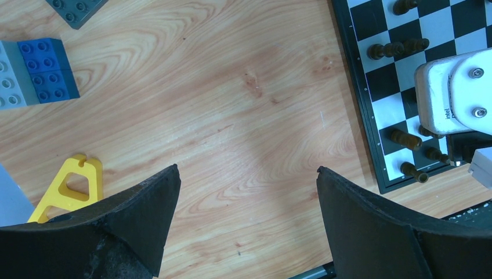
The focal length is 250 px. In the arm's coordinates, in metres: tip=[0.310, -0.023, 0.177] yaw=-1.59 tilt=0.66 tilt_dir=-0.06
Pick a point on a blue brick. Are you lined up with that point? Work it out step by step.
Blue brick: pixel (43, 52)
Spot straight below the gripper: (243, 125)
Error right in the picture ≈ -0.210 m
Error up in the picture ≈ 0.080 m
Picture right, in the arm's axes = (cos(yaw), sin(yaw)) = (cos(-1.59), sin(-1.59)) = (-0.019, -1.000)
Picture up, in the arm's axes = (-sin(yaw), cos(yaw)) = (1.000, -0.019)
Move = error right × picture right + error up × picture up = -0.210 × (-0.019, -1.000) + 0.080 × (1.000, -0.019) = (0.084, 0.208) m
Target = tip + move = (0.310, -0.023) + (0.084, 0.208) = (0.394, 0.185) m
Distance to move = √(0.084² + 0.208²) = 0.224 m
Lined up (within 0.02 m)? 0.224 ≥ 0.02, so no
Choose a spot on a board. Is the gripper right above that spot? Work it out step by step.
Board: pixel (448, 21)
Spot straight below the gripper: (243, 125)
Error right in the picture ≈ 0.224 m
Error up in the picture ≈ 0.121 m
Picture right, in the arm's axes = (cos(yaw), sin(yaw)) = (cos(-1.59), sin(-1.59)) = (-0.019, -1.000)
Picture up, in the arm's axes = (-sin(yaw), cos(yaw)) = (1.000, -0.019)
Move = error right × picture right + error up × picture up = 0.224 × (-0.019, -1.000) + 0.121 × (1.000, -0.019) = (0.117, -0.226) m
Target = tip + move = (0.310, -0.023) + (0.117, -0.226) = (0.427, -0.249) m
Distance to move = √(0.117² + (-0.226)²) = 0.254 m
Lined up (within 0.02 m)? 0.254 ≥ 0.02, so no
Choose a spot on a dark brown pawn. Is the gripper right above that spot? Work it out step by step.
Dark brown pawn: pixel (402, 138)
Spot straight below the gripper: (243, 125)
Error right in the picture ≈ 0.182 m
Error up in the picture ≈ -0.007 m
Picture right, in the arm's axes = (cos(yaw), sin(yaw)) = (cos(-1.59), sin(-1.59)) = (-0.019, -1.000)
Picture up, in the arm's axes = (-sin(yaw), cos(yaw)) = (1.000, -0.019)
Move = error right × picture right + error up × picture up = 0.182 × (-0.019, -1.000) + (-0.007) × (1.000, -0.019) = (-0.010, -0.182) m
Target = tip + move = (0.310, -0.023) + (-0.010, -0.182) = (0.300, -0.205) m
Distance to move = √((-0.010)² + (-0.182)²) = 0.182 m
Lined up (within 0.02 m)? 0.182 ≥ 0.02, so no
